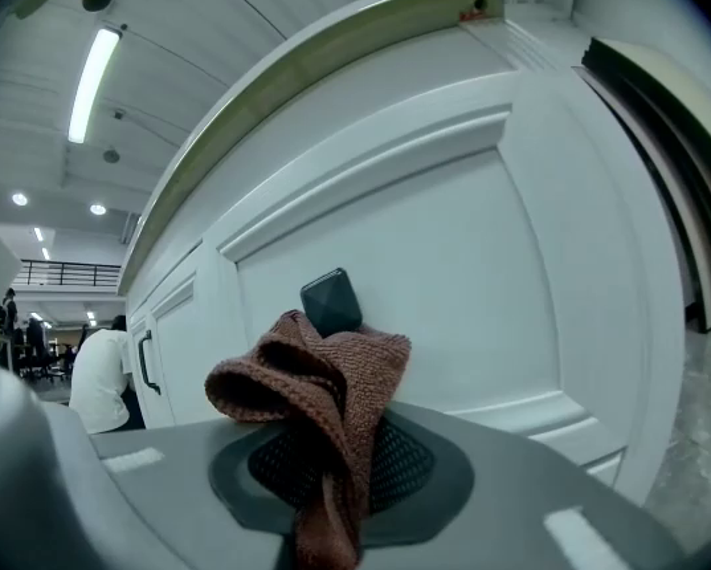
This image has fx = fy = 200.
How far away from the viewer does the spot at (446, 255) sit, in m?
0.093 m
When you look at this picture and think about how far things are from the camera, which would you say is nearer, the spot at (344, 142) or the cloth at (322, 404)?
the cloth at (322, 404)
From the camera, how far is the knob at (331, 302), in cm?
10.5 cm
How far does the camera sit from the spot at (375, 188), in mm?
108 mm
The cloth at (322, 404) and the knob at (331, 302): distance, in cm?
5.1 cm
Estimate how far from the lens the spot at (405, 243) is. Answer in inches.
4.0 in
